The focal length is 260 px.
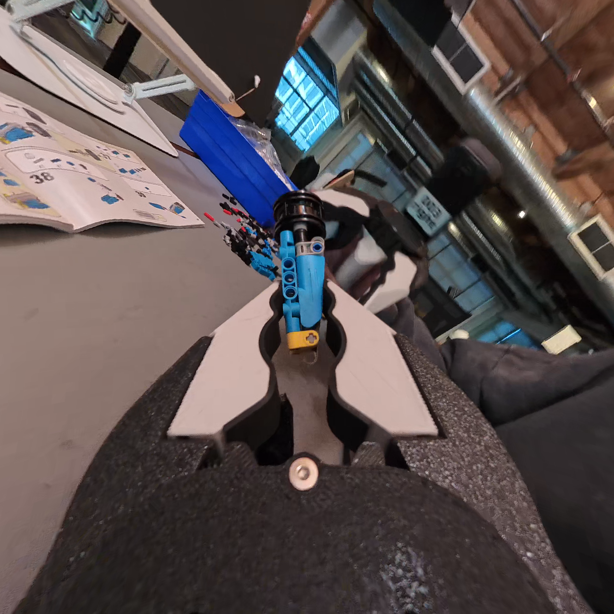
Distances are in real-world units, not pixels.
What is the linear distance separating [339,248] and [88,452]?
23.0 centimetres

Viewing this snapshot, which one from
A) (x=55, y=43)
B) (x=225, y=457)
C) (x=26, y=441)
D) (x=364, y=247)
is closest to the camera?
(x=225, y=457)

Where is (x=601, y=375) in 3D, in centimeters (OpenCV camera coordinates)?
(35.0, 8.2, 30.7)

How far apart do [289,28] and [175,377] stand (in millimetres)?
640

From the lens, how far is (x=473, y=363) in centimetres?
39.5

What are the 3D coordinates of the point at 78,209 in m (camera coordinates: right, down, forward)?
(-0.172, -0.073, 0.193)

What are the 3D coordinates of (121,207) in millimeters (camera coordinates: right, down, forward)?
(-163, -87, 226)

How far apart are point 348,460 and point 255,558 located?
23.8cm

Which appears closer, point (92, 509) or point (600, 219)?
point (92, 509)

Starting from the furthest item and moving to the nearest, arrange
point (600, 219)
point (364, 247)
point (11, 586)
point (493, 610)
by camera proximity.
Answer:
point (600, 219) → point (364, 247) → point (11, 586) → point (493, 610)

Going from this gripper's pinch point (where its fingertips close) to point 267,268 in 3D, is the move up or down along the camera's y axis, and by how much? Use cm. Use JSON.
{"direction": "up", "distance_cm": 5.0}

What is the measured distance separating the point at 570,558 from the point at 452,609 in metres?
0.30

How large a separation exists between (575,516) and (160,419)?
34.3 centimetres

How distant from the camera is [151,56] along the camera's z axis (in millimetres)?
3041

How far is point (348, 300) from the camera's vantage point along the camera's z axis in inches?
4.51

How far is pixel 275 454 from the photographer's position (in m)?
0.19

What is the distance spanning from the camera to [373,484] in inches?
1.97

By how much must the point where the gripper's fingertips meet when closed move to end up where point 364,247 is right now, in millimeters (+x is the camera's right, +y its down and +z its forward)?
(56, -44, 100)

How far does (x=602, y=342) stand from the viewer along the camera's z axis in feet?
13.51

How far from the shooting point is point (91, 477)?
0.05 metres

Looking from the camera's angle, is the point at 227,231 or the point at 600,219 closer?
the point at 227,231

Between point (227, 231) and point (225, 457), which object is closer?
point (225, 457)

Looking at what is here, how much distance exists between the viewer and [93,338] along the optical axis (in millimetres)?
150

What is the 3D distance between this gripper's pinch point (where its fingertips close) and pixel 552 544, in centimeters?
31.0

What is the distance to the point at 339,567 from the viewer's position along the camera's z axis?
0.04 m

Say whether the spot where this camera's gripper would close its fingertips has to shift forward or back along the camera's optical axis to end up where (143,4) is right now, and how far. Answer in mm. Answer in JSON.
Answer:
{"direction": "forward", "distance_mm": 106}

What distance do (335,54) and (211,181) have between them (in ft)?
19.24
